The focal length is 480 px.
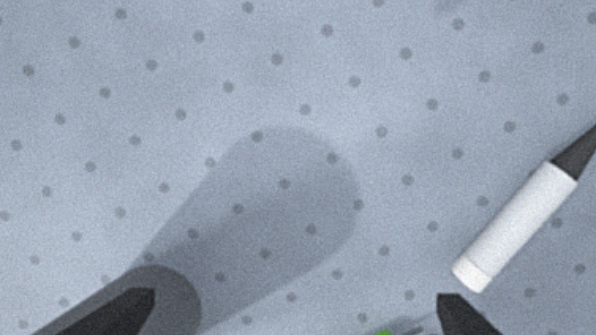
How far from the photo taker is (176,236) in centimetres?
26.4

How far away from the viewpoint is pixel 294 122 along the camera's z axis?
24.5 centimetres

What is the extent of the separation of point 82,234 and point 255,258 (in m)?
0.095

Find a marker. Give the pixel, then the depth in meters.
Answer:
[528, 209], 0.224 meters

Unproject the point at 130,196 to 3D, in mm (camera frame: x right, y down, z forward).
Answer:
(-89, 15, 262)

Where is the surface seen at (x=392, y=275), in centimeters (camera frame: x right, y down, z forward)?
(5.2, 5.8, 25.6)

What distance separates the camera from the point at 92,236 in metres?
0.269

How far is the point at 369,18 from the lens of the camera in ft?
0.755

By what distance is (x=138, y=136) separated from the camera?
25.4 centimetres

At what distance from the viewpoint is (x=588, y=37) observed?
22.1 cm

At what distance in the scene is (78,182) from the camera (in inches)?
10.36

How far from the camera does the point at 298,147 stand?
0.811 ft
